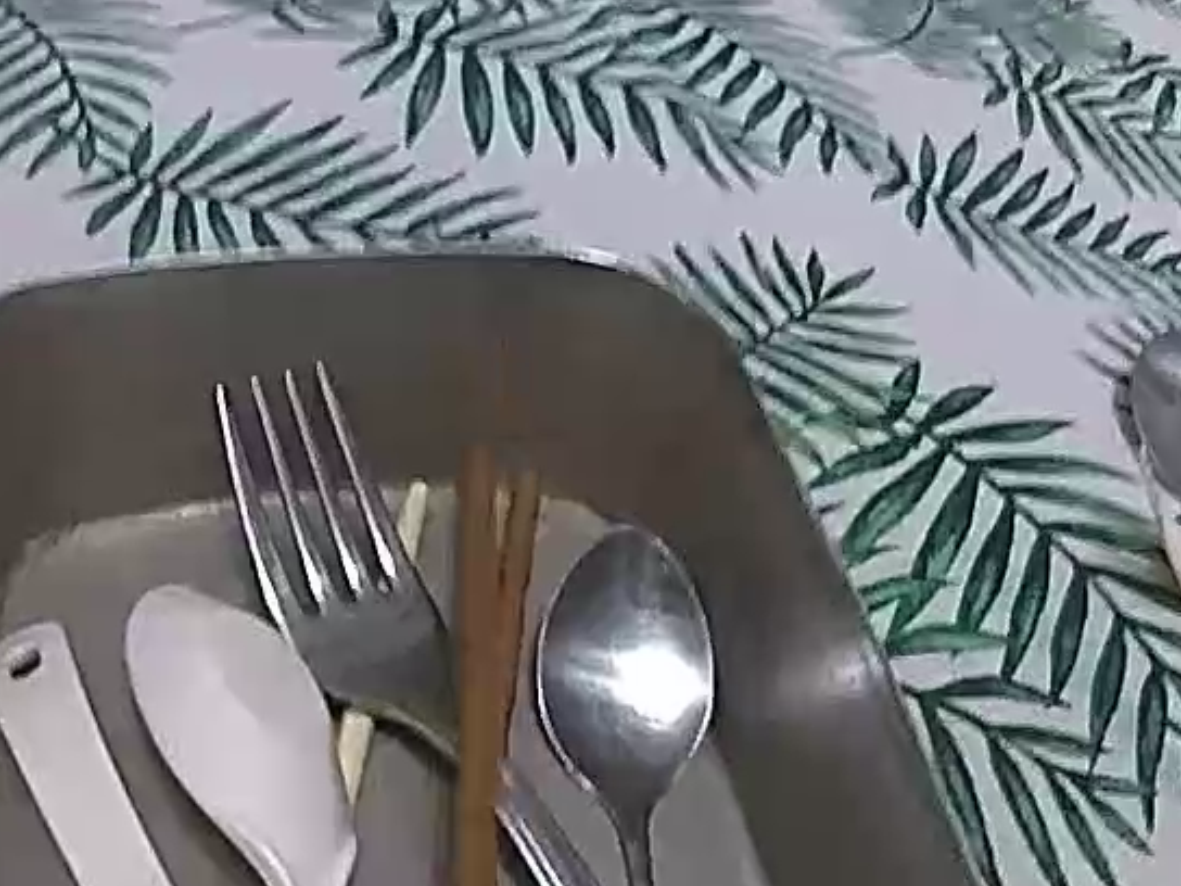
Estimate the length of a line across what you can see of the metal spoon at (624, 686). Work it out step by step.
Physical size ≈ 5.7 cm
Edges: (624, 526), (624, 876)
Size in the image = 876 - 526 = 350 px
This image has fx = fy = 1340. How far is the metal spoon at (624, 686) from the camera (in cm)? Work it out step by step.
Distance from the camera = focal length · physical size / size in the image = 1340 · 5.7 / 350 = 21.8 cm
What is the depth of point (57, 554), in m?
0.221
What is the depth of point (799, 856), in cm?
19.5
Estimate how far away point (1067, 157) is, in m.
0.379
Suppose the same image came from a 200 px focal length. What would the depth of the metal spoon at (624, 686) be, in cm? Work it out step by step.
Distance from the camera = focal length · physical size / size in the image = 200 · 5.7 / 350 = 3.3 cm
